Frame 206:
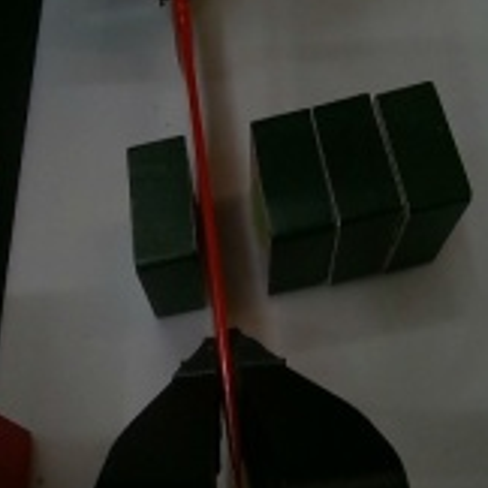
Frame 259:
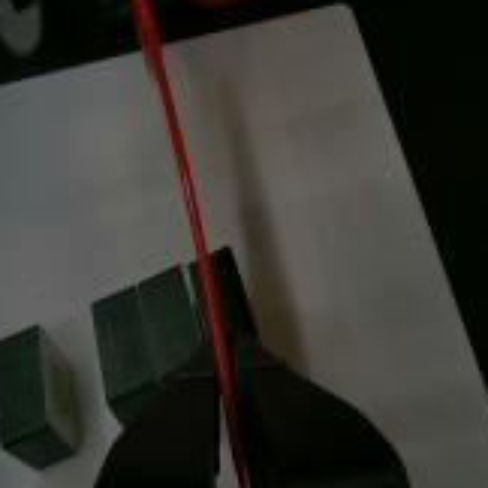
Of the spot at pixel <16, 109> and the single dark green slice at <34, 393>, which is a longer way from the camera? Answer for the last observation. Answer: spot at pixel <16, 109>
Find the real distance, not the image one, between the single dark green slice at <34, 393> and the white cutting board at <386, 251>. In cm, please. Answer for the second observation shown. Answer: 15.2
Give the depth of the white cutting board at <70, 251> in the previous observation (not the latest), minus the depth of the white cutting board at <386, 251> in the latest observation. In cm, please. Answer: -4.6
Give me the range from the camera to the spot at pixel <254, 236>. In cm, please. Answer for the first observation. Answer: 16.4
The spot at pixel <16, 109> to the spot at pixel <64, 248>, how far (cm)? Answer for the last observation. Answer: 7.6
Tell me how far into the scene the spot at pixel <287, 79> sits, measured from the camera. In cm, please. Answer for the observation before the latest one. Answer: 18.5
